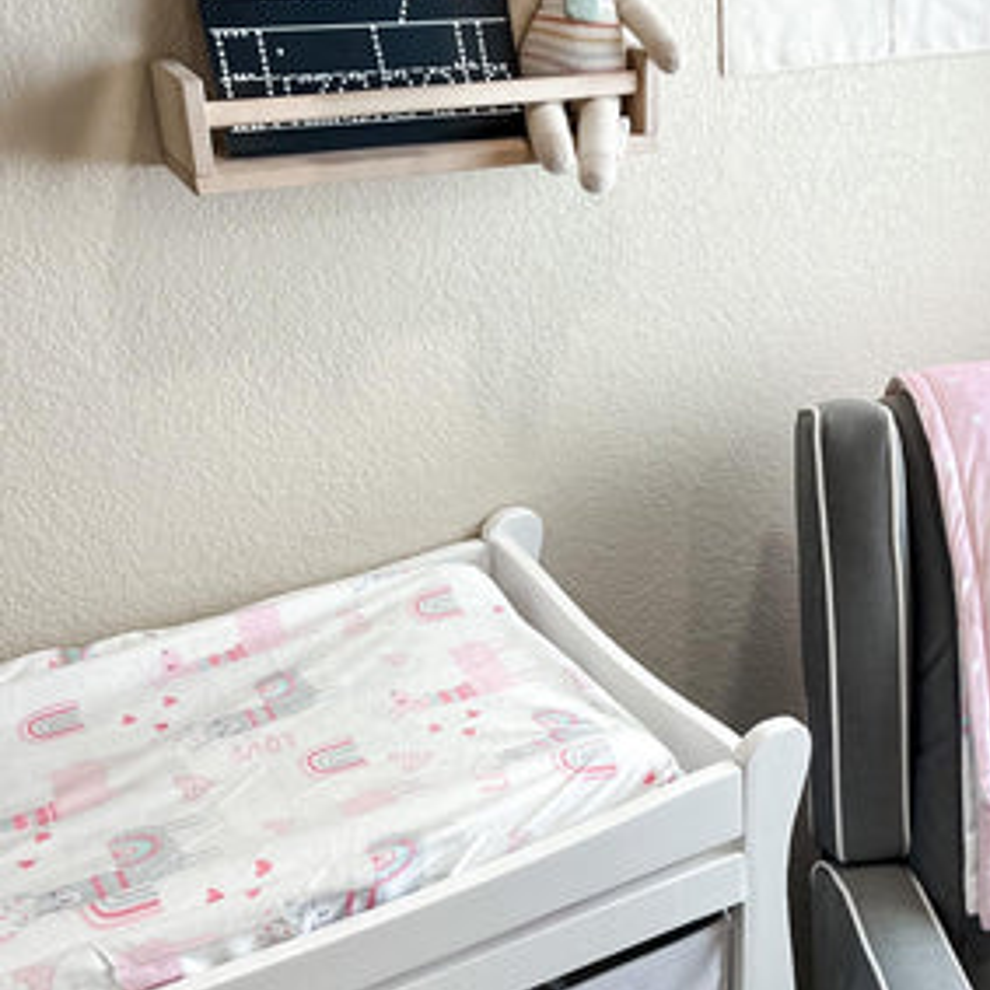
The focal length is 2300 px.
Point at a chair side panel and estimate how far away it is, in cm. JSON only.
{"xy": [855, 627], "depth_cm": 199.4}
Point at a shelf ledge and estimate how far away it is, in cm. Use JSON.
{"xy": [344, 106], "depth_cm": 175.4}
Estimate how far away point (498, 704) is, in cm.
179.7
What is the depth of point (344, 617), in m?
1.937
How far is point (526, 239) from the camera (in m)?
1.995
